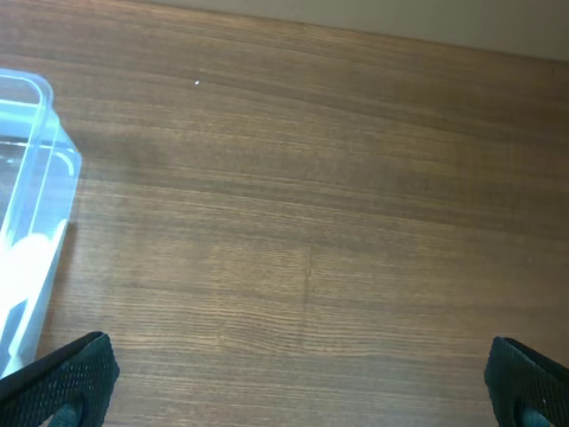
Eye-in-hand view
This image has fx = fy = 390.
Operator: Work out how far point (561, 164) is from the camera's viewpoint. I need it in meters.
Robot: Roughly 0.457 m
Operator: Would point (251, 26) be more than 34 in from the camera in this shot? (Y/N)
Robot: N
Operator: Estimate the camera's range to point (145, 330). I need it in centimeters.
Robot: Roughly 34.0 cm
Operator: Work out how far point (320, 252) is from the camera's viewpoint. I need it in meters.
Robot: Roughly 0.383 m
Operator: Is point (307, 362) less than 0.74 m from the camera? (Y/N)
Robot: Y
